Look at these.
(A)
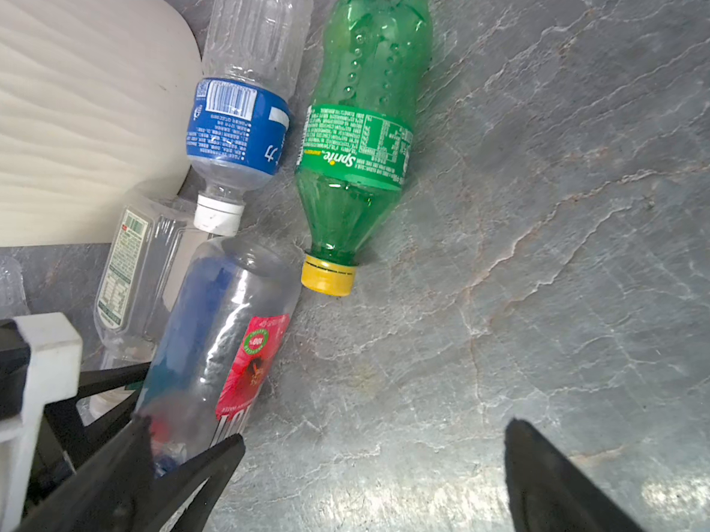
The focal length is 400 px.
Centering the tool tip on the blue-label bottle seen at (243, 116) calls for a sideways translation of five centimetres left.
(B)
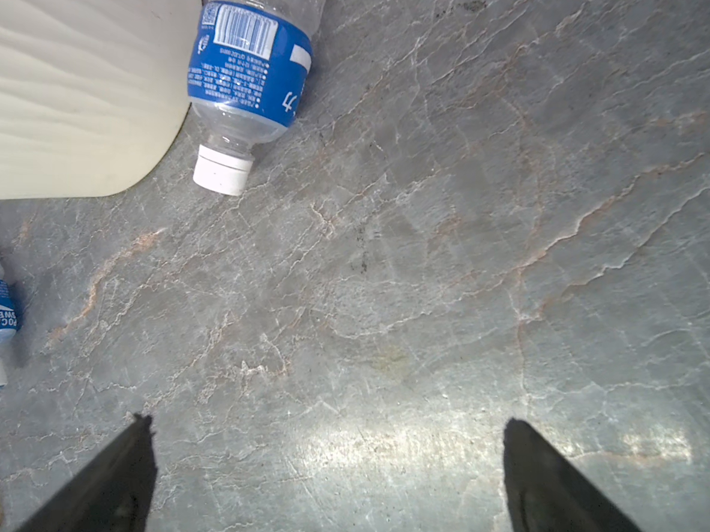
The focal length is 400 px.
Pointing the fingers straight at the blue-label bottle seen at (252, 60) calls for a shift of three centimetres left and six centimetres up.
